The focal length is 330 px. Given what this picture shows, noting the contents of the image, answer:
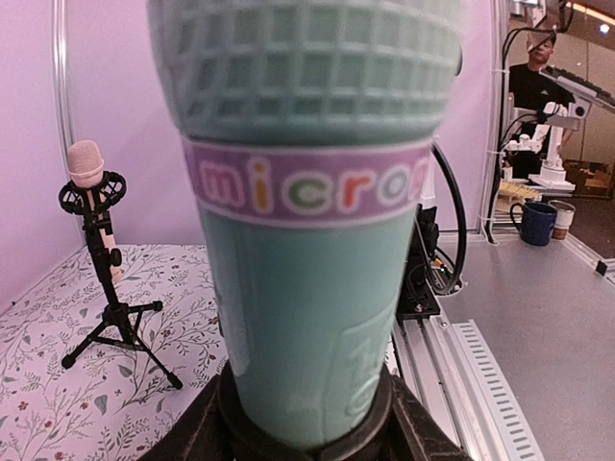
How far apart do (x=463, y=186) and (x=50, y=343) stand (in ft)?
2.828

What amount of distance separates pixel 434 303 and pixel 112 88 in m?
0.805

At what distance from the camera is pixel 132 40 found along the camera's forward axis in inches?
23.25

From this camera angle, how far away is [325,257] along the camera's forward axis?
0.043 metres

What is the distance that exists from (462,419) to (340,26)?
0.376 m

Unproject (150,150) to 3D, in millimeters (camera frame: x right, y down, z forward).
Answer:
(-358, -176, 691)

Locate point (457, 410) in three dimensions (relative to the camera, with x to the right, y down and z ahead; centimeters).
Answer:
(16.8, 20.2, 29.3)

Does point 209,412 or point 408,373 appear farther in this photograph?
point 408,373

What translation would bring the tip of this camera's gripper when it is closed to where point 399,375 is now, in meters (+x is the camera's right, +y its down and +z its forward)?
(0.114, 0.127, 0.262)

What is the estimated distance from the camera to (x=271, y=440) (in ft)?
0.203

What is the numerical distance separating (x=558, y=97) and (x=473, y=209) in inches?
13.58

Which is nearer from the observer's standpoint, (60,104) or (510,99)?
(510,99)

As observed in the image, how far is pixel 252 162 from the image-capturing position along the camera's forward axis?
39mm

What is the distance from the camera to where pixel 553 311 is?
419 mm

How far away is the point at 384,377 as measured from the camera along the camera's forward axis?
86mm

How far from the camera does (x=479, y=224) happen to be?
70.1cm

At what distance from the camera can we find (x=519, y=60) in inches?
21.33

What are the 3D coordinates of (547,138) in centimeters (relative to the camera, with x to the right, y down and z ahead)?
(94.2, -34.0, 100.1)

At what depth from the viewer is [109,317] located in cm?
35.9

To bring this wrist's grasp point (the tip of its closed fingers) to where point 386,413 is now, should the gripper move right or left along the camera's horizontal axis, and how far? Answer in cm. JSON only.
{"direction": "right", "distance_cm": 2.0}

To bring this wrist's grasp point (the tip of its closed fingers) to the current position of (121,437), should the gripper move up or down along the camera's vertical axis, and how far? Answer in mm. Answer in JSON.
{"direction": "down", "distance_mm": 176}

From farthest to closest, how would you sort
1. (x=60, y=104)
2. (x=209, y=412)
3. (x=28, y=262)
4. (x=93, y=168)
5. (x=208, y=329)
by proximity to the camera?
1. (x=60, y=104)
2. (x=28, y=262)
3. (x=208, y=329)
4. (x=93, y=168)
5. (x=209, y=412)

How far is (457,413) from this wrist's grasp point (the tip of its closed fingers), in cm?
29.9

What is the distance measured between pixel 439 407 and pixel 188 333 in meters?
0.346

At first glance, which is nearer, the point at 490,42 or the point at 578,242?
the point at 490,42

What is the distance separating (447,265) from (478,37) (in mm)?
485

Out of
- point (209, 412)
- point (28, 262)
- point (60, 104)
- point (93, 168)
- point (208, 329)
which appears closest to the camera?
point (209, 412)
